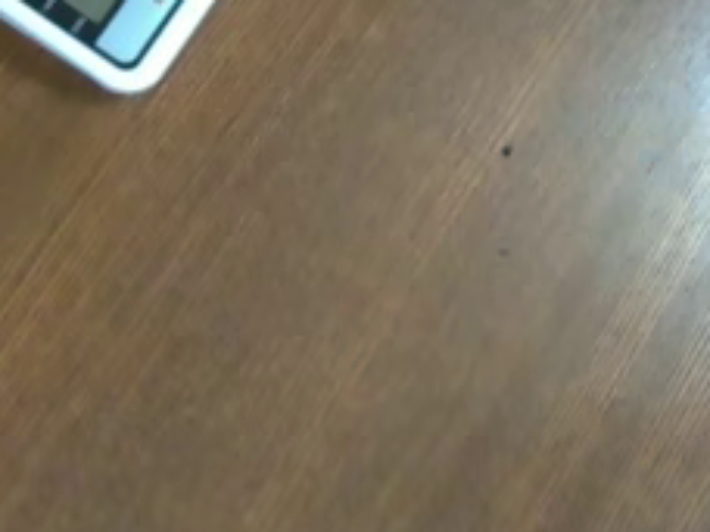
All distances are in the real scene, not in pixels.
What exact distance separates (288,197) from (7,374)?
10.2 centimetres

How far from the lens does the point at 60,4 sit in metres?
0.301

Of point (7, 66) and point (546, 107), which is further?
point (546, 107)

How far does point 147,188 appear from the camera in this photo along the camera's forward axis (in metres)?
0.320

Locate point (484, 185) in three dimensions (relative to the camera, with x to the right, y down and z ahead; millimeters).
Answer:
(43, -27, 338)

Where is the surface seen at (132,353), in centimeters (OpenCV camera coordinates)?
(-6.9, 2.7, 31.7)

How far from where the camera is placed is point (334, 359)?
32.7cm

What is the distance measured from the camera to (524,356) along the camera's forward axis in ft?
1.106

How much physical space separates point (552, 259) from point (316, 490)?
0.355ft

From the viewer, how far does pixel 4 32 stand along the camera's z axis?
31.5cm

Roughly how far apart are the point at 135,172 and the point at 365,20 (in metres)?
0.091

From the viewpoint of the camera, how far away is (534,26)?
0.344 meters

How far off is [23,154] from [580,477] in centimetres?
20.8

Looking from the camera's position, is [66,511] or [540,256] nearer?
[66,511]

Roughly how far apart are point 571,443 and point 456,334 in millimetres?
53

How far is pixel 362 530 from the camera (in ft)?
1.067

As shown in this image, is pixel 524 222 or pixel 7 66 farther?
pixel 524 222

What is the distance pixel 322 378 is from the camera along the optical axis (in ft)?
1.069

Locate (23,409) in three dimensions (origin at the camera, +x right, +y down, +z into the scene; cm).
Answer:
(-10.1, 4.3, 31.0)

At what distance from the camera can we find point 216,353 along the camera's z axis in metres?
0.321

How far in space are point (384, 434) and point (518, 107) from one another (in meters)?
0.118
